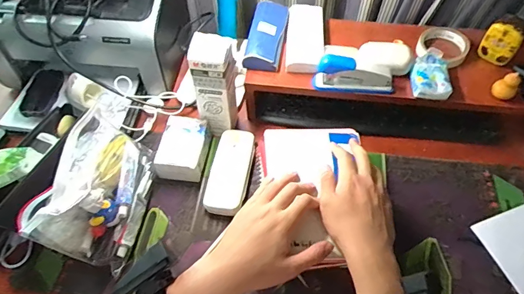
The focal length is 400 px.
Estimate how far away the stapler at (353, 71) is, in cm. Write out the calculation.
Opposite edges: (312, 76), (392, 82)
Physical span: about 13.0 cm
Span in pixels = sqrt((392 - 312)^2 + (82 - 76)^2) = 80 px
Depth = focal length * physical span / span in pixels = 400 * 13.0 / 80 = 65.0 cm
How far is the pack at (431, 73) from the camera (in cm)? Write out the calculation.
Opposite edges: (431, 47), (431, 100)
Physical span: about 8.7 cm
Span in pixels = 100 - 47 = 53 px
Depth = focal length * physical span / span in pixels = 400 * 8.7 / 53 = 65.7 cm
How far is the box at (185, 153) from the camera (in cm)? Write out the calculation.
Opposite edges: (190, 117), (174, 180)
Physical span: about 10.9 cm
Span in pixels = sqrt((190 - 174)^2 + (180 - 117)^2) = 65 px
Depth = focal length * physical span / span in pixels = 400 * 10.9 / 65 = 67.1 cm
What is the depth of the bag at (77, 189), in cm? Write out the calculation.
Opposite edges: (130, 101), (55, 250)
Physical span: about 25.1 cm
Span in pixels = sqrt((130 - 55)^2 + (250 - 101)^2) = 167 px
Depth = focal length * physical span / span in pixels = 400 * 25.1 / 167 = 60.1 cm
